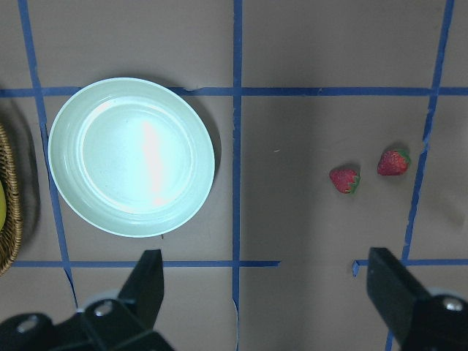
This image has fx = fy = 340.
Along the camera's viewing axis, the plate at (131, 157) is 43 cm out.
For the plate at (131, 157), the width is 20 cm.
